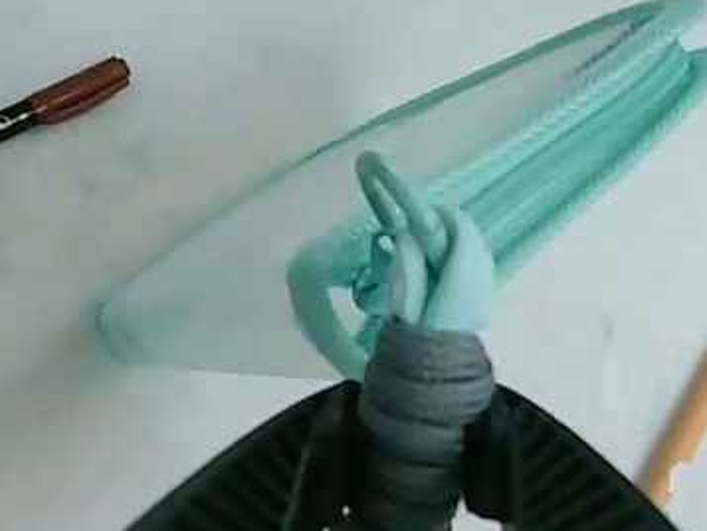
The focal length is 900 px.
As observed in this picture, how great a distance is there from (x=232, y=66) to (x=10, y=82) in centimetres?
8.8

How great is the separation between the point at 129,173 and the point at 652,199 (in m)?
0.22

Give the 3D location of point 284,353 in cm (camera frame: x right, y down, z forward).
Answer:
(-2.7, 3.4, 35.0)

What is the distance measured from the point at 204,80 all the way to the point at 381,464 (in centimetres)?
28.5

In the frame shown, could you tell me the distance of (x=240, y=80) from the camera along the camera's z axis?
0.39 meters

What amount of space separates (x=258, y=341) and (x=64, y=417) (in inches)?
2.88

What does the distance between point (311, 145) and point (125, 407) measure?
0.423 ft

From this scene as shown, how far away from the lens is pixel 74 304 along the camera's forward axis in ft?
1.13

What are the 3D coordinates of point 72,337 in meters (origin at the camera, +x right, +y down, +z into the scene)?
(-0.103, 0.027, 0.341)

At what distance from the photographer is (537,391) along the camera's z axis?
0.36 meters

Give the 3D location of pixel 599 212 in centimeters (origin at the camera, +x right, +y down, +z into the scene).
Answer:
(10.8, -2.3, 38.8)

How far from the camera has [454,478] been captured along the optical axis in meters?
0.13

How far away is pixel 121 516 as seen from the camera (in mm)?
324

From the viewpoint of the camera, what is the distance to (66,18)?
0.39 m

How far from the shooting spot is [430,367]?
0.411ft

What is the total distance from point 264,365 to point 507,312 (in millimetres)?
101

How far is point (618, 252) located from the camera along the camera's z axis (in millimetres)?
383

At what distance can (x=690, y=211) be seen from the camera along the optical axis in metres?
0.39
